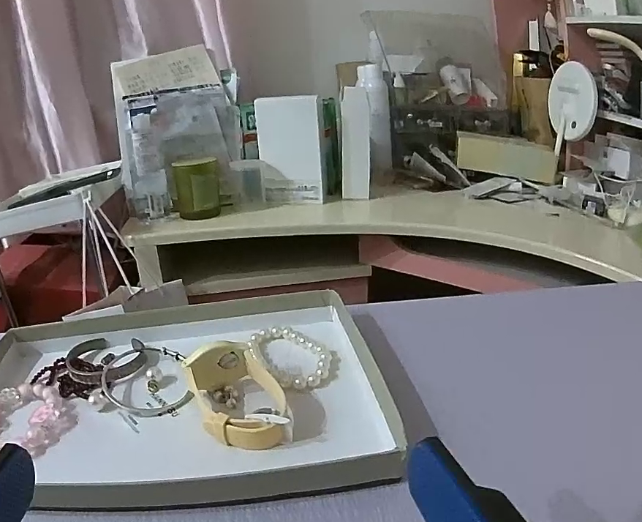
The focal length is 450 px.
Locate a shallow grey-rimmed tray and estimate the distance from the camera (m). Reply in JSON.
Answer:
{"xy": [165, 488], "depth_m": 0.193}

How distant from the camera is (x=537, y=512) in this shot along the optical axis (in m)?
0.20

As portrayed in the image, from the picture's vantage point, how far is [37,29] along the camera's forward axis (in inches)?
29.81

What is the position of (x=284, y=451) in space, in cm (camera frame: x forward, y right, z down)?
(24.6, -1.9, 11.0)

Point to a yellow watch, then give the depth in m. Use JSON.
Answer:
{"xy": [238, 397], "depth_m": 0.291}

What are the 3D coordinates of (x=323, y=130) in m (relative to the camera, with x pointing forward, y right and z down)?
(0.766, 0.011, -0.226)

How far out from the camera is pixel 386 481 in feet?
0.74

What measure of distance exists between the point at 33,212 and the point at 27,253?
19.7cm

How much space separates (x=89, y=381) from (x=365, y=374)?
203mm

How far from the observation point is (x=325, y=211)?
0.75 meters

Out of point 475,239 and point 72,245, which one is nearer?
point 475,239

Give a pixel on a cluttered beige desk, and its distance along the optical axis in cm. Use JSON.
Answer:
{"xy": [370, 214], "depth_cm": 72.9}

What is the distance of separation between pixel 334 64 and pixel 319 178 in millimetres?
423

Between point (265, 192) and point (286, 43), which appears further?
point (286, 43)

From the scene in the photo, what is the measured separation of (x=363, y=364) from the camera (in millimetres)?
302

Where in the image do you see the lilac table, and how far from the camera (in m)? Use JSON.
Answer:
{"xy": [553, 389], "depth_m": 0.292}

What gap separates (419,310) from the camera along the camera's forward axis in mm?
405

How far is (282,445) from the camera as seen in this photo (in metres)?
0.25

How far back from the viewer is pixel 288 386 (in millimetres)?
303

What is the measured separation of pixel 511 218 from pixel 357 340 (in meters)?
0.50

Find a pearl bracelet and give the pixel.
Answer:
[297, 356]

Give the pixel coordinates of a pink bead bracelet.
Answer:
(26, 415)
